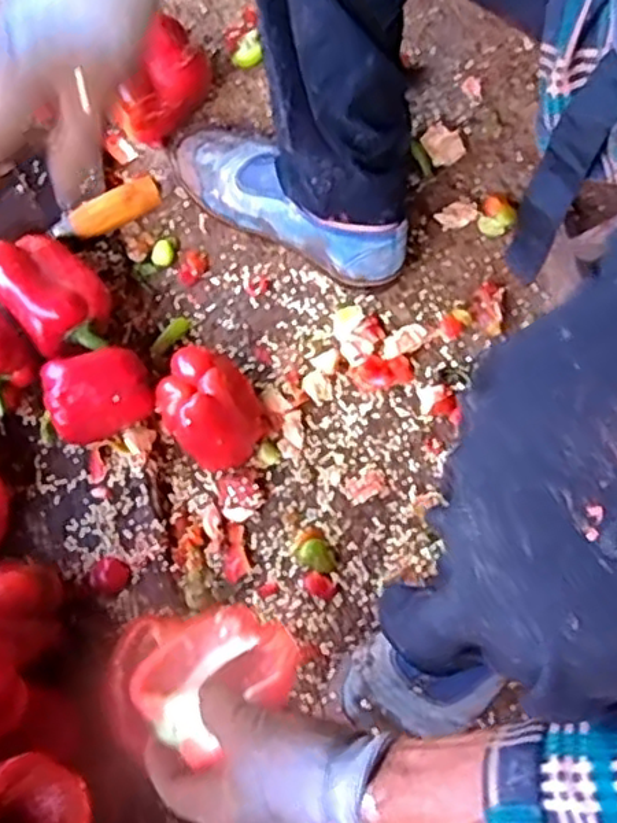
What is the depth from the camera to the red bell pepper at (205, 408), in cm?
65.5
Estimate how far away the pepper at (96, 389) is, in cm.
65.7
